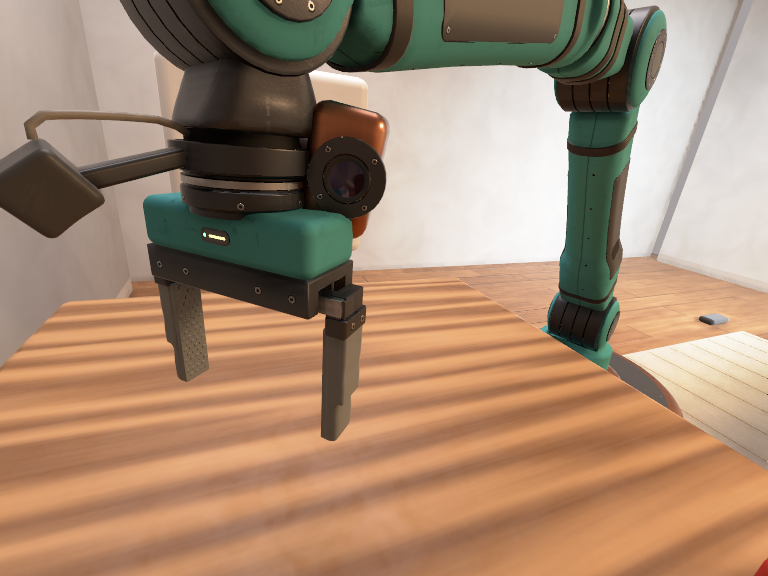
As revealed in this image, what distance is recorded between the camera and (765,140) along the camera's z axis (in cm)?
341.5

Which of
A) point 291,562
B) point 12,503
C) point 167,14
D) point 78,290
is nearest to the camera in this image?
point 167,14

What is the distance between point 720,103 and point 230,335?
17.382 feet

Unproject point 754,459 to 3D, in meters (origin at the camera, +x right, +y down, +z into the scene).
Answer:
(1.379, 0.638, 1.327)

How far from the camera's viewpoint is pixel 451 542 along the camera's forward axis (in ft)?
0.827

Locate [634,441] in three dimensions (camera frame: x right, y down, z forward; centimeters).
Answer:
(25.4, 15.6, 36.1)

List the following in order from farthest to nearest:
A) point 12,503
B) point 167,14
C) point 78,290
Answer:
1. point 78,290
2. point 12,503
3. point 167,14

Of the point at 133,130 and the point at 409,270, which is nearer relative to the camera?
the point at 133,130

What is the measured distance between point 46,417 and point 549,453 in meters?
0.469

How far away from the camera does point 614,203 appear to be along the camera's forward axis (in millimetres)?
626

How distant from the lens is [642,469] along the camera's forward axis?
328mm

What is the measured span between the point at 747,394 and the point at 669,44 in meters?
3.507

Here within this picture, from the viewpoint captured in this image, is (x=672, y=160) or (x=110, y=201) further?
(x=672, y=160)

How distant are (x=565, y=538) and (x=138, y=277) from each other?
2892 mm

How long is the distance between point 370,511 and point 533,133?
143.38 inches

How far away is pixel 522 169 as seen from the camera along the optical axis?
3.349 m

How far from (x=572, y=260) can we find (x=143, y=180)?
2.554 m

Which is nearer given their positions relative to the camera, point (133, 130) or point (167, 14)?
point (167, 14)

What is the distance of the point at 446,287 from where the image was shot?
0.737 meters

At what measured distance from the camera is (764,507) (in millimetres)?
301

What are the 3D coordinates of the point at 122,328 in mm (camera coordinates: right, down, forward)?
(-355, 55, 483)

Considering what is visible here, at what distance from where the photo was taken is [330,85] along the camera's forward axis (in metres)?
0.867

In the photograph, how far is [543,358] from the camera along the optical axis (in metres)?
0.500
